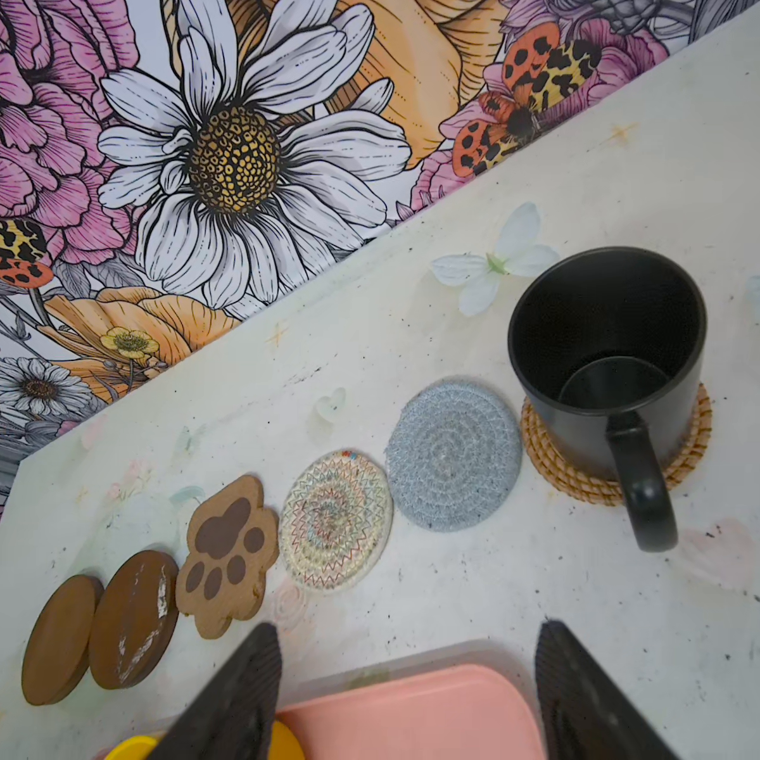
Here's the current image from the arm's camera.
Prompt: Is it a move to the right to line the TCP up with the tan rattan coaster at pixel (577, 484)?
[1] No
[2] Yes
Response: 2

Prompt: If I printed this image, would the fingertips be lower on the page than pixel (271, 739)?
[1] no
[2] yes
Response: 1

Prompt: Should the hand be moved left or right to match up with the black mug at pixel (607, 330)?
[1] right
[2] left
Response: 1

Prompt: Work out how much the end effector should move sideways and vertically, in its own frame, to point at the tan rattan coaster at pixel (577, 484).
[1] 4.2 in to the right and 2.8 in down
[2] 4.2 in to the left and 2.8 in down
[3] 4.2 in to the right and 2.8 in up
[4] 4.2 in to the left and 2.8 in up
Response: 1

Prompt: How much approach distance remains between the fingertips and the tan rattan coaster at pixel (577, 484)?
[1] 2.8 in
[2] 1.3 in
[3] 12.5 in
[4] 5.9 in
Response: 4

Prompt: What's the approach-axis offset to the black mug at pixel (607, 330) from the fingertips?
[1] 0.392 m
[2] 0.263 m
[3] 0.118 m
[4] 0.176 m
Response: 4

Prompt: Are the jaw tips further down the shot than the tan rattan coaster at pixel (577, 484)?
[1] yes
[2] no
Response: 1

